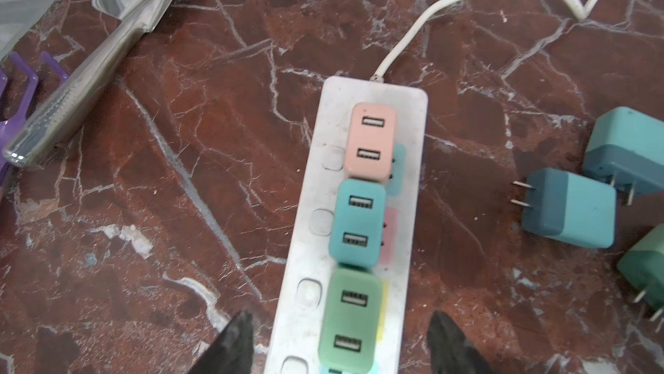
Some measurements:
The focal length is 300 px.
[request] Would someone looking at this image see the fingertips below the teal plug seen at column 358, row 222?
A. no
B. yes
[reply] B. yes
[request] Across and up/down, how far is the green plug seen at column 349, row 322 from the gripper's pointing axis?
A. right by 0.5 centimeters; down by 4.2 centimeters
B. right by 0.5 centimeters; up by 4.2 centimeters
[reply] A. right by 0.5 centimeters; down by 4.2 centimeters
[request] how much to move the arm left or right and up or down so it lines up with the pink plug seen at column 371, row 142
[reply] Right by 1.7 centimeters; up by 2.0 centimeters.
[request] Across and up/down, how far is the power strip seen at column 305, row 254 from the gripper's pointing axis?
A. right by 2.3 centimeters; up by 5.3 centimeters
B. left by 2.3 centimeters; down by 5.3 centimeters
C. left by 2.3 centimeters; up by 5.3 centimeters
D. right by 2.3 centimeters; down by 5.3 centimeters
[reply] B. left by 2.3 centimeters; down by 5.3 centimeters
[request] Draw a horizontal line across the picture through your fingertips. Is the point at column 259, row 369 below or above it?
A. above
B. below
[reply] B. below
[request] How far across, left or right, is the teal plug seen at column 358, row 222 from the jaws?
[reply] Right by 1.0 centimeters.
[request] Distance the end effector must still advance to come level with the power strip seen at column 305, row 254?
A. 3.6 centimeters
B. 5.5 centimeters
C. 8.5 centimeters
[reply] C. 8.5 centimeters
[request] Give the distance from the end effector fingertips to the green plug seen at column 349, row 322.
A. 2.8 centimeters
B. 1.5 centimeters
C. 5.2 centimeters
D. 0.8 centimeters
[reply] C. 5.2 centimeters
